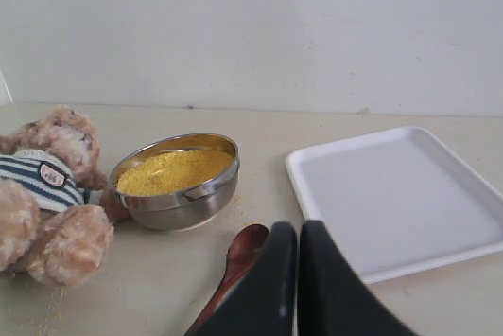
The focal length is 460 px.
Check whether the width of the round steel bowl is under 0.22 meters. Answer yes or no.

Yes.

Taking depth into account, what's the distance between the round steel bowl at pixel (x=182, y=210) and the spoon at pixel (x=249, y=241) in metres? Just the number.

0.073

